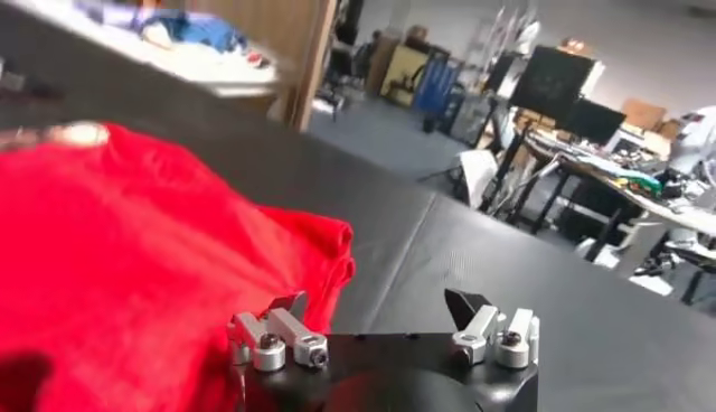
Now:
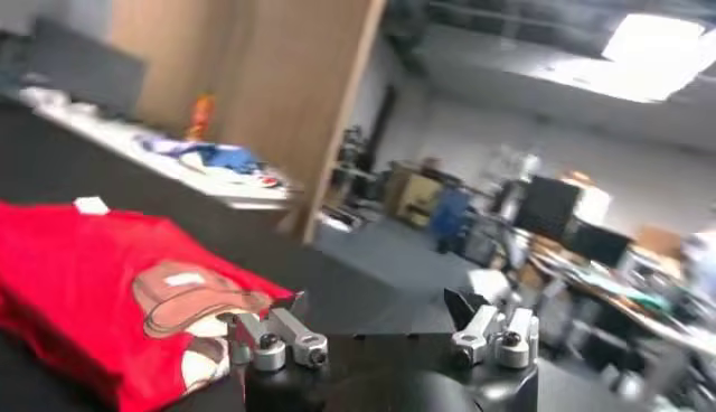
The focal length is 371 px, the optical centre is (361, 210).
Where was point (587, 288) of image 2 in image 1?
[581, 167]
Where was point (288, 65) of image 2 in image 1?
out of view
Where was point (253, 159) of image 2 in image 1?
[232, 31]
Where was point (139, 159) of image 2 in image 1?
[90, 35]
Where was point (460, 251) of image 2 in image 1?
[446, 130]
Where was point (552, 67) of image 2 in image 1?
out of view
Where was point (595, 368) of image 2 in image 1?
[572, 240]
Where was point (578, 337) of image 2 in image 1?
[558, 212]
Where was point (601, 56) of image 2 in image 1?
out of view
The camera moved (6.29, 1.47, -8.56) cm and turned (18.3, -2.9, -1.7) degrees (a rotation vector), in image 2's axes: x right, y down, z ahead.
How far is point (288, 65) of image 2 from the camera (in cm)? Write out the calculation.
Match in image 1: out of view, so can't triangulate
Depth by eye ≈ 155.6 cm
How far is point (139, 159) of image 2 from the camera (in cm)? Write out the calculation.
Match in image 1: (90, 35)
Lens distortion: small
Corrected for the turn = (90, 35) rotated by (-18.3, 2.9, 1.7) degrees = (143, 161)
Parallax in x = 143 - 139 = 4 px, too small to triangulate
Depth by eye ≈ 90.1 cm
